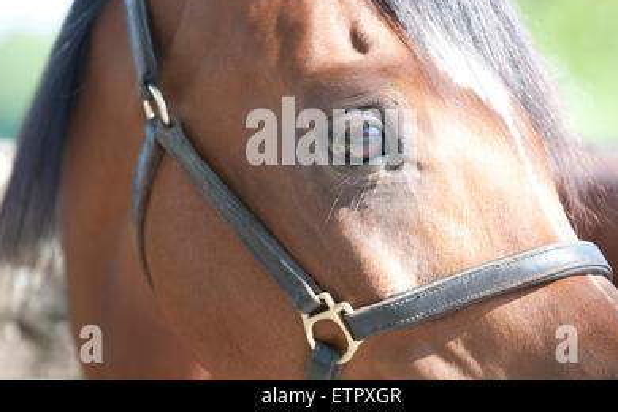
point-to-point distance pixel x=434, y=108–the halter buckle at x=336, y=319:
19.6 centimeters
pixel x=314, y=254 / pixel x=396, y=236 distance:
8.0 centimeters
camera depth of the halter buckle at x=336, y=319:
94.3 centimeters
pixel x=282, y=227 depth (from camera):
97.3 centimeters
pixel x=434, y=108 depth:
93.1 centimeters
